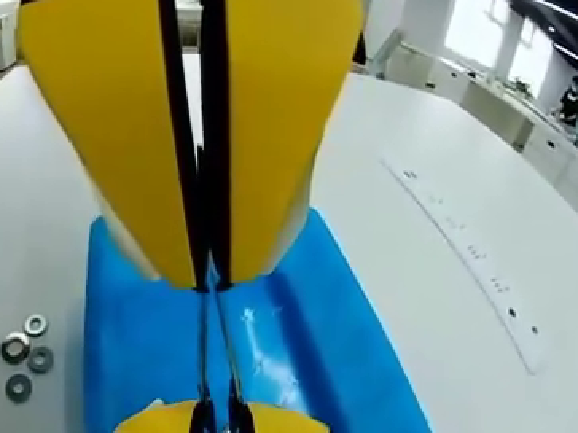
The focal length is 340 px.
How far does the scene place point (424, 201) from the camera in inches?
13.76

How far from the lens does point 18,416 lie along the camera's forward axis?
3.93 inches

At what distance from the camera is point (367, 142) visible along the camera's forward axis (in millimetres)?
433

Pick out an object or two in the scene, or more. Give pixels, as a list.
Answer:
- thin tweezers (204, 344)

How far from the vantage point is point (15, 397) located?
4.18 inches

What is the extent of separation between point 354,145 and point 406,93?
0.494 meters

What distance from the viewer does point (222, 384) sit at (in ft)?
0.488

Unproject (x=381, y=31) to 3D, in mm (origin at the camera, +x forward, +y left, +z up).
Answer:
(3582, -1212, 2260)

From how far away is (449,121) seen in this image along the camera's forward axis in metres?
0.693

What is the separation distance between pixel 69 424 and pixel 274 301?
134mm

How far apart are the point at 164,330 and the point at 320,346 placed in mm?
85

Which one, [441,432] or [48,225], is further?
[48,225]

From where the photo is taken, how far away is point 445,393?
175 millimetres

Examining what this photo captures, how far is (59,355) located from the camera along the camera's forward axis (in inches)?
5.25

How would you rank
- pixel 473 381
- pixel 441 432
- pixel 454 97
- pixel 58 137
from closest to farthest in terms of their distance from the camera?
pixel 441 432 → pixel 473 381 → pixel 58 137 → pixel 454 97

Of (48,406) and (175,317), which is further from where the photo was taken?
(175,317)

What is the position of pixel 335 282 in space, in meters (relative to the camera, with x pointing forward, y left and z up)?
(0.166, -0.024, -0.032)

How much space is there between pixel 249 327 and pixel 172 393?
0.058 m
